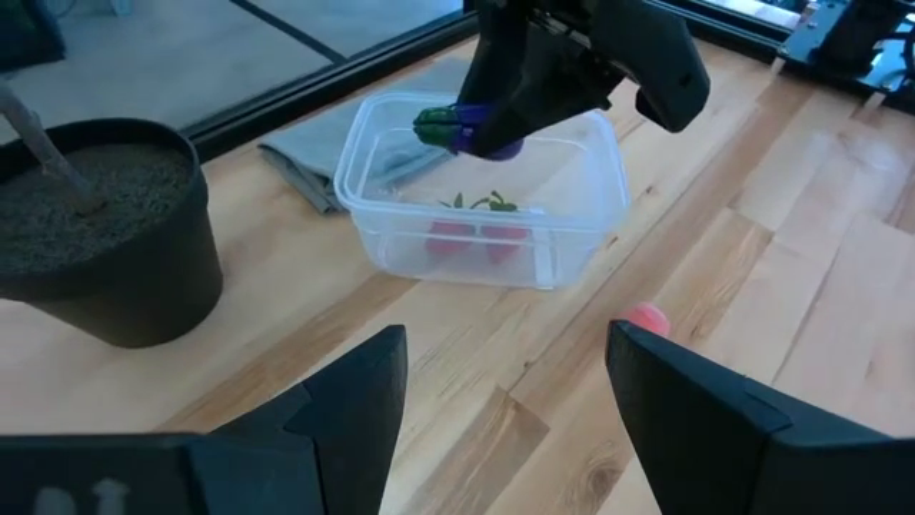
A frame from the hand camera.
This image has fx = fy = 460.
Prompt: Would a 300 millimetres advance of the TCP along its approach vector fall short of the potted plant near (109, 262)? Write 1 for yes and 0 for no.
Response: 0

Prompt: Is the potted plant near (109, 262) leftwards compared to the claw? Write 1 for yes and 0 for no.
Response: 1

